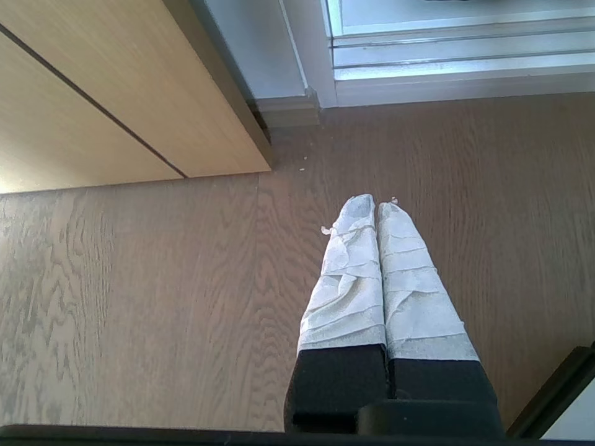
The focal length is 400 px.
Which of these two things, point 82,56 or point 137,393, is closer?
point 82,56

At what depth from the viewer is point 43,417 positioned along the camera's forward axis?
0.718m

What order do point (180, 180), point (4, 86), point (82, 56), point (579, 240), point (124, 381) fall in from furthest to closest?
1. point (180, 180)
2. point (124, 381)
3. point (579, 240)
4. point (4, 86)
5. point (82, 56)

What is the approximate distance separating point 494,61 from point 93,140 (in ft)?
2.146

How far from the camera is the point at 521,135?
70.2cm

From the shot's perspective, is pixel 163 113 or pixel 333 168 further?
pixel 333 168

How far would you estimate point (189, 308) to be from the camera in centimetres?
72.2

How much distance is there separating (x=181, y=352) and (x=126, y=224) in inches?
10.25

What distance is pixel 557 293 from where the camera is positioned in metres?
0.622

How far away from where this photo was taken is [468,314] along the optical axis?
2.085 feet

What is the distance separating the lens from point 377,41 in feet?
2.371

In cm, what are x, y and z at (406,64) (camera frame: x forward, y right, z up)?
(70.0, 19.2, 27.8)

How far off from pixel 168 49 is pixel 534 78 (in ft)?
1.997

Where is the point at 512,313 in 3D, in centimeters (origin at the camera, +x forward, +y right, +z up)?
(62.7, 34.9, -14.7)

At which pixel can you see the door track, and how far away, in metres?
(494, 58), 0.674 metres

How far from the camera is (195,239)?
0.753m

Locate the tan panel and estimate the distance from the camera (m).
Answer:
(91, 93), 0.502 m

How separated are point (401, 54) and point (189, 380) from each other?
67.0 cm

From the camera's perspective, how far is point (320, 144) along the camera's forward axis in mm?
765
